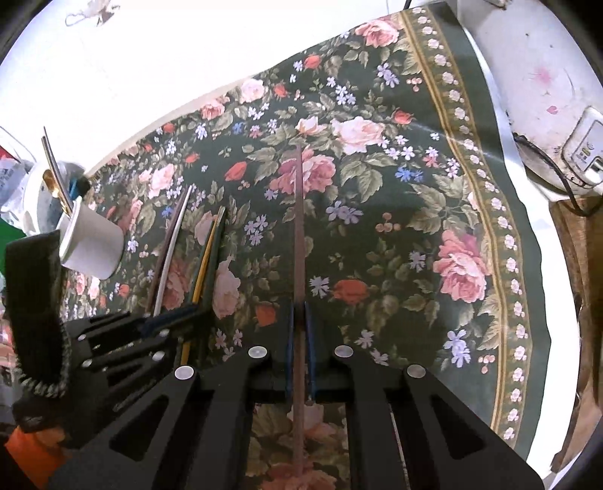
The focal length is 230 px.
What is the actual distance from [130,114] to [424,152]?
0.454 metres

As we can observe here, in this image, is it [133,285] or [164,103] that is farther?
[164,103]

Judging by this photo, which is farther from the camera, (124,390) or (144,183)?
(144,183)

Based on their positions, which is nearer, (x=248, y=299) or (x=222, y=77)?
(x=248, y=299)

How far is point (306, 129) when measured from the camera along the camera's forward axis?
0.762 ft

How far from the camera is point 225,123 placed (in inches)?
10.98

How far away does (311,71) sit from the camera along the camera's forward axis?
0.216 m

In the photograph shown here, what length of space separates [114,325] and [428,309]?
0.233 meters

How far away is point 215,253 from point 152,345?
106mm

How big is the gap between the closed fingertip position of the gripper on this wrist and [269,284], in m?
0.049

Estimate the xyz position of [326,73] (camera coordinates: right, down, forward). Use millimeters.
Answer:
(37, -205, 212)

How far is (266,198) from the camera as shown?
8.24 inches

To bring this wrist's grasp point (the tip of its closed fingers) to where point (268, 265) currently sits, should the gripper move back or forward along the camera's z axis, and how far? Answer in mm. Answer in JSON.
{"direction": "forward", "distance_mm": 49}

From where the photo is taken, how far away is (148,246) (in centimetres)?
24.2

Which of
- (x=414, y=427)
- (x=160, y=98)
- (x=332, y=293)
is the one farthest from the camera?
(x=160, y=98)

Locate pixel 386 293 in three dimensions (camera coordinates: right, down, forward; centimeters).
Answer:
(6.4, 3.0, 15.1)

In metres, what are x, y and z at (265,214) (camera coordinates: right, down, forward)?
(-0.026, -0.031, 0.201)

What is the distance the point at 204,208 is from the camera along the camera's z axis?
23.2 cm

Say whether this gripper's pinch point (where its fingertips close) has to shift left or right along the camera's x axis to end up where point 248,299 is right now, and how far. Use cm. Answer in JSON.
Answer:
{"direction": "left", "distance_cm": 3.6}

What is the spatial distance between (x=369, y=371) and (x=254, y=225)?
0.158 meters

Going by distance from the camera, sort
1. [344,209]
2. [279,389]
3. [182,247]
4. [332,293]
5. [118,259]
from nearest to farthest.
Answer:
[279,389], [332,293], [344,209], [182,247], [118,259]

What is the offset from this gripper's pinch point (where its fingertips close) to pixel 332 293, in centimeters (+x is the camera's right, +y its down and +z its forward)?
(2.5, -0.6, 2.8)

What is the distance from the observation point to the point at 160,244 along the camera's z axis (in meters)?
0.236

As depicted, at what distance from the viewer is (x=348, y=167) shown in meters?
0.199

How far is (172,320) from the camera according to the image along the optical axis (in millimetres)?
148

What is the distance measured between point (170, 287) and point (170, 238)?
2.12 inches

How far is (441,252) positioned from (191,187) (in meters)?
0.264
